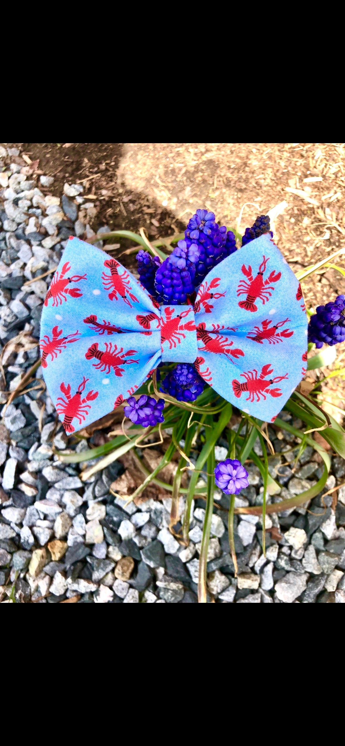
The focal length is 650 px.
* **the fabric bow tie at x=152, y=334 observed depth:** 0.274 meters
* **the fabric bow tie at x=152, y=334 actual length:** 0.114 meters
